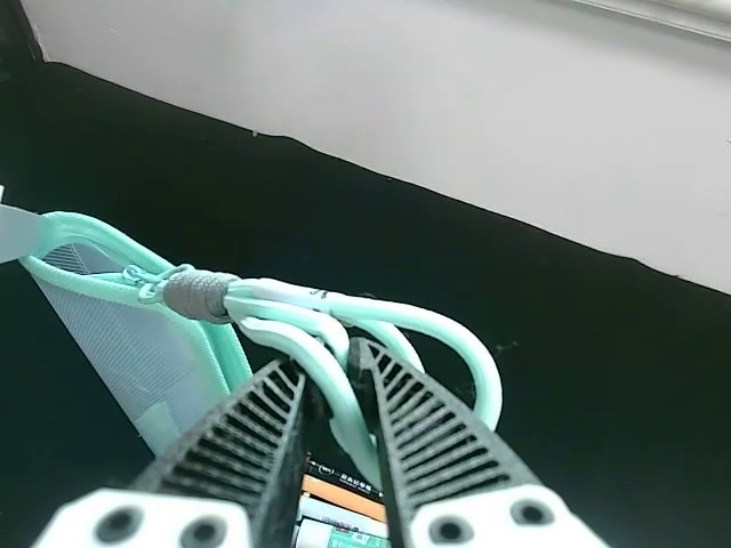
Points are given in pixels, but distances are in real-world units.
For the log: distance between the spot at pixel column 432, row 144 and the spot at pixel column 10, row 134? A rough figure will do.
50 centimeters.

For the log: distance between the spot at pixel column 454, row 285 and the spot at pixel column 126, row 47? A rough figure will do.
52 centimeters.

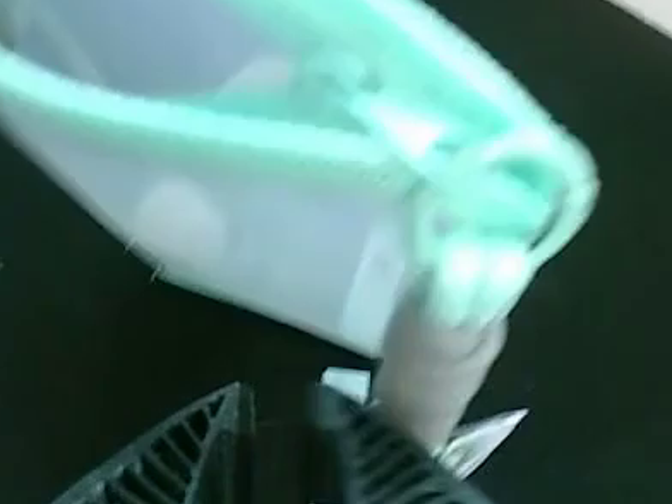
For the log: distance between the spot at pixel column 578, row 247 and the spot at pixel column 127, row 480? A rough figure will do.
27 centimeters.

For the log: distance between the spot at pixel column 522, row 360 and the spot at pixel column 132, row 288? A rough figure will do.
16 centimeters.

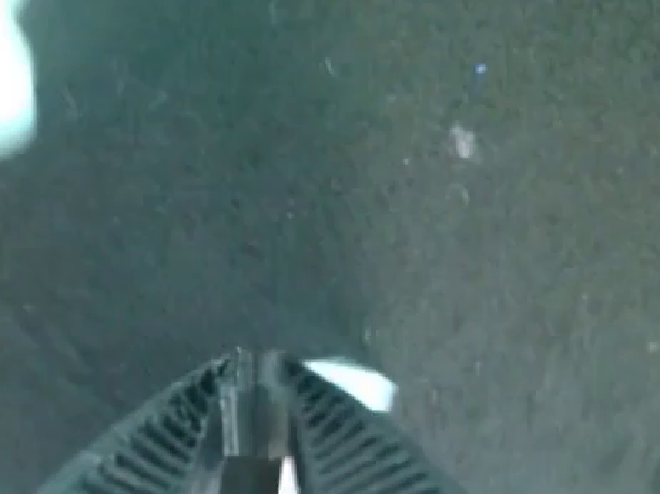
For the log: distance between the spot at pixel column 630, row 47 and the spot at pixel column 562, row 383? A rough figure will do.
8 centimeters.

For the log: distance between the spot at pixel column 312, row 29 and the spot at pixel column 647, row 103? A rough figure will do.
8 centimeters.

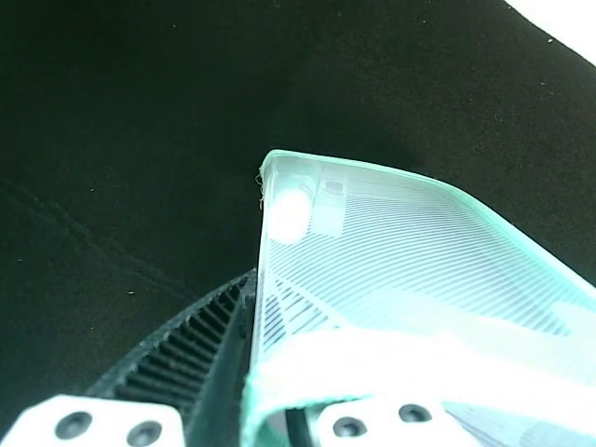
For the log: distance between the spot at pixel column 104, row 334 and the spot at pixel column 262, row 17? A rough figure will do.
20 centimeters.

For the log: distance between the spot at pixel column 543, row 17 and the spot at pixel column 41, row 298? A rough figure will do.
34 centimeters.

